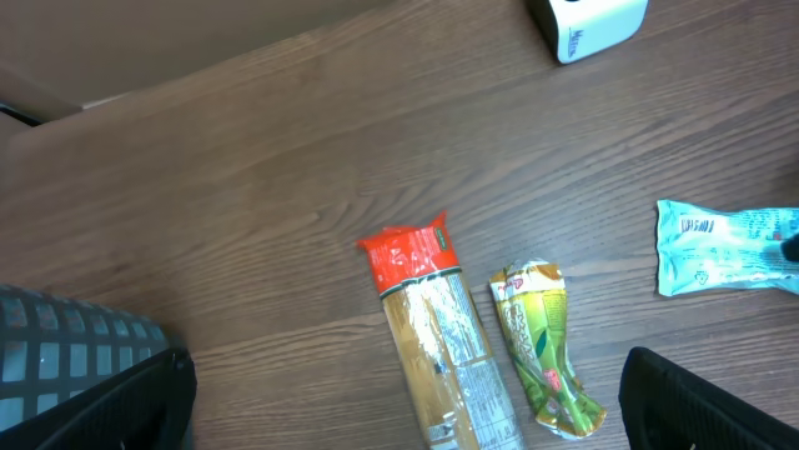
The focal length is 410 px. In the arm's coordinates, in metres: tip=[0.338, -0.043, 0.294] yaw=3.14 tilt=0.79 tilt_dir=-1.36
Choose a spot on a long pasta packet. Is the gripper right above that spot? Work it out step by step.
Long pasta packet: at (458, 393)
Where the gripper would land: (466, 360)
Error right in the image ≈ -0.007 m
Error up in the image ≈ -0.026 m
Image right, in the arm's axes = (cos(yaw), sin(yaw)) = (cos(3.14), sin(3.14)) = (-1.000, 0.002)
Image up, in the arm's axes = (-sin(yaw), cos(yaw)) = (-0.002, -1.000)
Move = error right × image right + error up × image up = -0.007 × (-1.000, 0.002) + (-0.026) × (-0.002, -1.000) = (0.007, 0.026) m
Target = tip + move = (0.338, -0.043) + (0.007, 0.026) = (0.345, -0.017) m
Distance to move = √(0.007² + 0.026²) = 0.027 m
Lined up (within 0.02 m)? 0.027 ≥ 0.02, so no
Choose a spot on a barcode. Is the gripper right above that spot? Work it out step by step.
Barcode: at (700, 225)
Where the gripper would land: (466, 360)
Error right in the image ≈ 0.213 m
Error up in the image ≈ 0.115 m
Image right, in the arm's axes = (cos(yaw), sin(yaw)) = (cos(3.14), sin(3.14)) = (-1.000, 0.002)
Image up, in the arm's axes = (-sin(yaw), cos(yaw)) = (-0.002, -1.000)
Move = error right × image right + error up × image up = 0.213 × (-1.000, 0.002) + 0.115 × (-0.002, -1.000) = (-0.213, -0.115) m
Target = tip + move = (0.338, -0.043) + (-0.213, -0.115) = (0.125, -0.158) m
Distance to move = √((-0.213)² + (-0.115)²) = 0.242 m
Lined up (within 0.02 m)? 0.242 ≥ 0.02, so no
